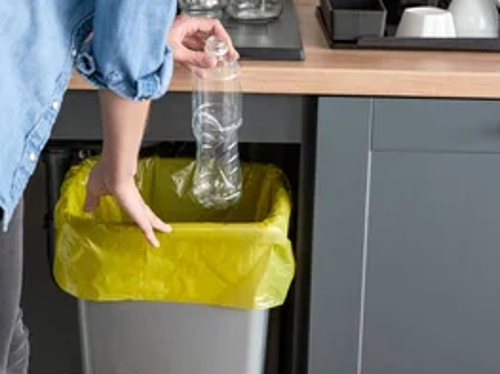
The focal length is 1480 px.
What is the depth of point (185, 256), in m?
2.28
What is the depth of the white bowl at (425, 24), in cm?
236.9
